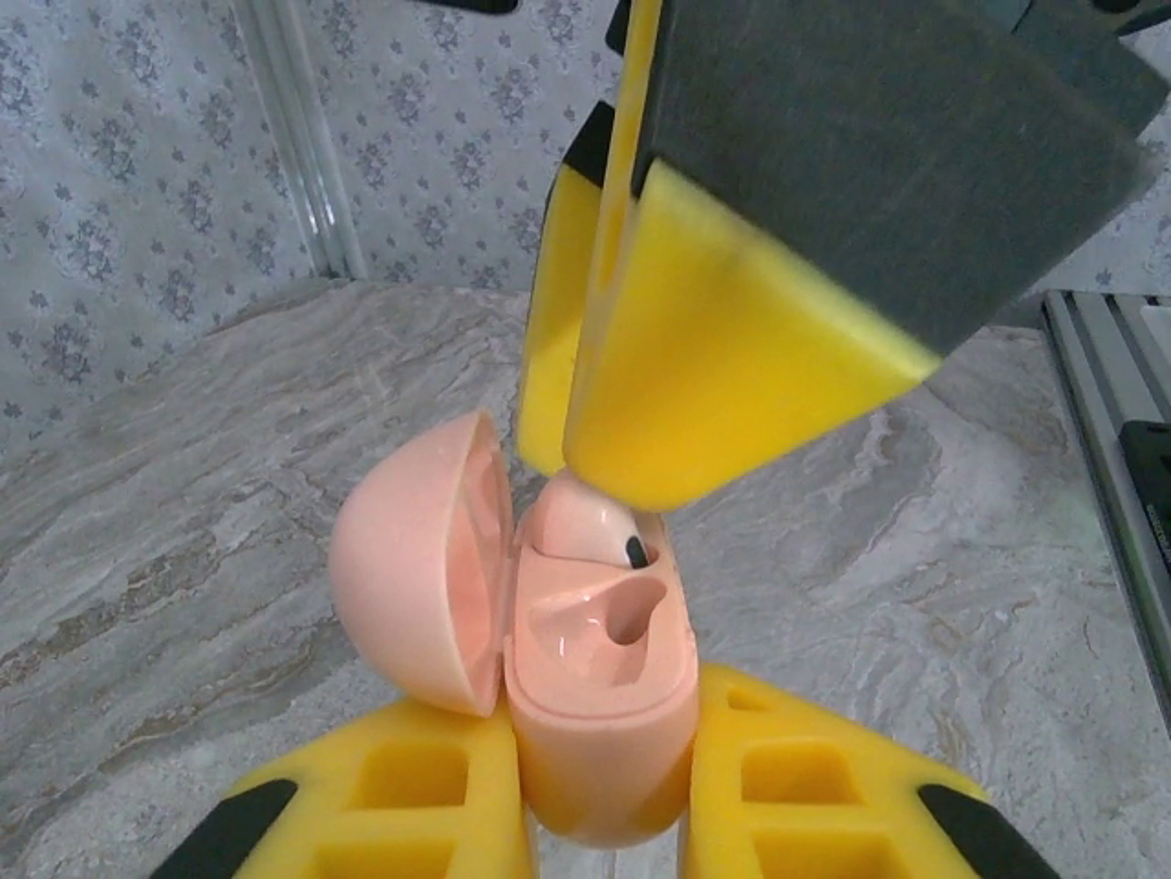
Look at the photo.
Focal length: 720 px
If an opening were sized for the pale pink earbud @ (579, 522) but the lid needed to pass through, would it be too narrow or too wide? too narrow
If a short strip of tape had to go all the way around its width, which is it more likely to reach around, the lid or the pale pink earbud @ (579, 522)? the pale pink earbud
